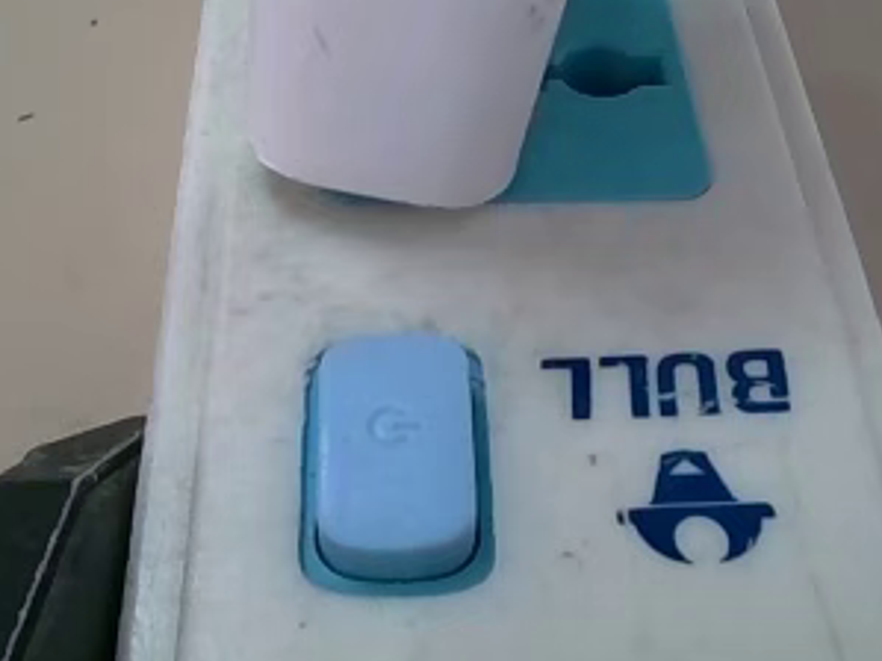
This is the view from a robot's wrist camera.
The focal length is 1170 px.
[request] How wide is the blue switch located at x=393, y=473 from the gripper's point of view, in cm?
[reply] 1.1 cm.
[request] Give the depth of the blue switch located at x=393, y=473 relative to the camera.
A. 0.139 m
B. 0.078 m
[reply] B
